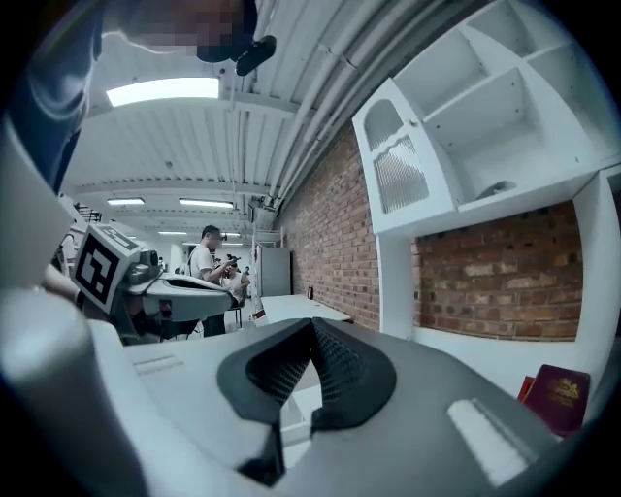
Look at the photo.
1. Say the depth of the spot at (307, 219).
198.2 centimeters
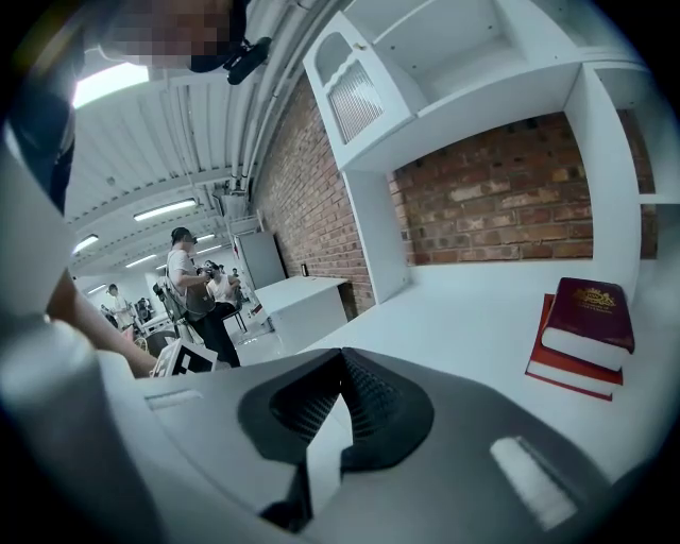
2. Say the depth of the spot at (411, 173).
58.9 centimeters
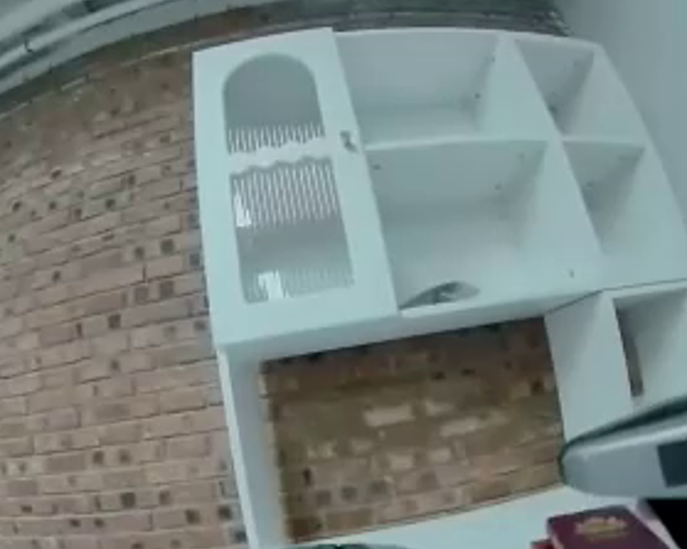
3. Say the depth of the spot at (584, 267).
64.4 centimeters
